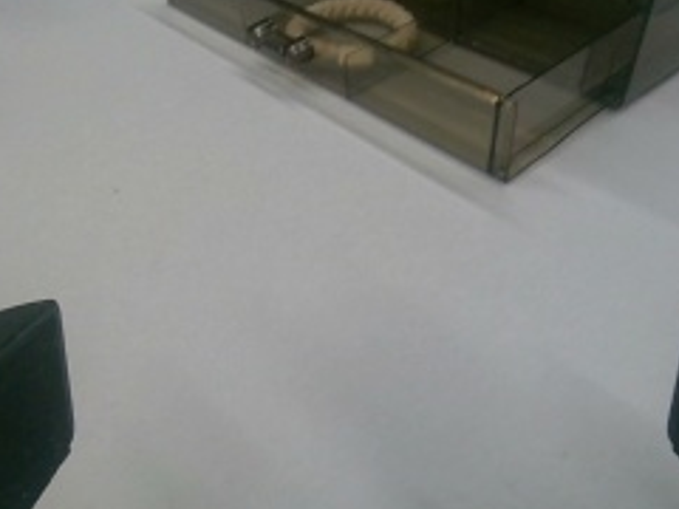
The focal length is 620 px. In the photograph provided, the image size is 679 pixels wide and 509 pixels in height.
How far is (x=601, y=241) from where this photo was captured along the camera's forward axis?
0.190 metres

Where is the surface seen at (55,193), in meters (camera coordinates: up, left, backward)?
(0.022, 0.103, -0.217)

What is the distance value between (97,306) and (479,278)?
0.367 feet

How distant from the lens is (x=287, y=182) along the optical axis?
0.218 meters

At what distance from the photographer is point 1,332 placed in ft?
0.247

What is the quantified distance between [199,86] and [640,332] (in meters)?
0.199

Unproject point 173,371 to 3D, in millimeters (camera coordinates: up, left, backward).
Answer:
(-31, 44, -159)

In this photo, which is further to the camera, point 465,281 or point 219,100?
point 219,100

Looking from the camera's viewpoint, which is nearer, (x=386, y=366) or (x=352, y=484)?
(x=352, y=484)

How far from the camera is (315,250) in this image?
0.192m

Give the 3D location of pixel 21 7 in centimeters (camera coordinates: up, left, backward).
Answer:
(14.3, 18.4, -34.9)

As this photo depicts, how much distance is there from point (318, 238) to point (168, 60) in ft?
0.484

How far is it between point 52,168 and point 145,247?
2.59 inches

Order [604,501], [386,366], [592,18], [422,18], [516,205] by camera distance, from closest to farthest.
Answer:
[604,501] < [386,366] < [516,205] < [592,18] < [422,18]

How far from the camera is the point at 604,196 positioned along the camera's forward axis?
0.205 metres

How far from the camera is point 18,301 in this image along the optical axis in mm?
179

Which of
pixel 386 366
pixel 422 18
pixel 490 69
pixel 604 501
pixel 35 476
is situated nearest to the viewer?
pixel 35 476

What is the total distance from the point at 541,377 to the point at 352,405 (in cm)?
4.8

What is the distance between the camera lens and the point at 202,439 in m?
0.145

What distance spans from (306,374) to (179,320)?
0.041 m

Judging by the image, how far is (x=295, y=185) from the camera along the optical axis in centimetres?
21.6

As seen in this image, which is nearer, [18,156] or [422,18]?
[18,156]

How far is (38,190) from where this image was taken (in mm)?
219
